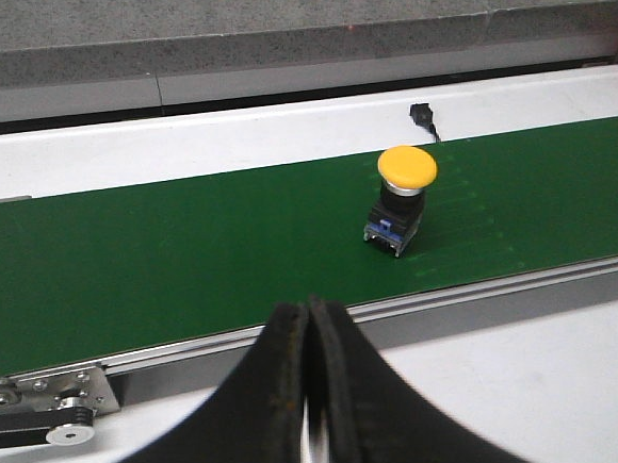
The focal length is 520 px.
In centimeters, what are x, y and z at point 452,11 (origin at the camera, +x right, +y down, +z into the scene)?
(15.8, -24.3, 57.5)

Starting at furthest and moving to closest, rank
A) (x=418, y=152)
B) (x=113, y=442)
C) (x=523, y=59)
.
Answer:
(x=523, y=59) → (x=113, y=442) → (x=418, y=152)

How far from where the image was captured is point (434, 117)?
612mm

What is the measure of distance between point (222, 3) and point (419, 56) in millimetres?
235

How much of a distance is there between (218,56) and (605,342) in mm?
444

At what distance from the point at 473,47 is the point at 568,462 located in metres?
0.457

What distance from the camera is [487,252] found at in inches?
15.26

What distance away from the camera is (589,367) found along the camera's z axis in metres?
0.408

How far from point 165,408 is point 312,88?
1.306 feet

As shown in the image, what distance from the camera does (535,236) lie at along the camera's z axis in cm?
39.8

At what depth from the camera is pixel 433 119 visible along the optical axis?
1.999 feet

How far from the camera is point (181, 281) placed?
0.363 meters

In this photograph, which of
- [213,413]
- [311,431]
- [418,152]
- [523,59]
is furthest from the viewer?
[523,59]

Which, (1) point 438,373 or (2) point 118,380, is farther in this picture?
(1) point 438,373

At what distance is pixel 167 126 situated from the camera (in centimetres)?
58.0

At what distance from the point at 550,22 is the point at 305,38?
0.295 m

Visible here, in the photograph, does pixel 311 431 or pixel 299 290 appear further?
pixel 299 290

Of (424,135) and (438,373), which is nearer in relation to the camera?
(438,373)

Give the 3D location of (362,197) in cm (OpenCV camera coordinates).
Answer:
(4.3, -2.8, 42.1)

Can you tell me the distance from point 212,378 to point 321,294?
109 mm

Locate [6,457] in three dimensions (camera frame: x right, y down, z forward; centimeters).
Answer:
(-20.1, 15.0, 35.2)

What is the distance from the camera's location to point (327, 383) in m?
0.089

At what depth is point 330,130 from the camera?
587 mm
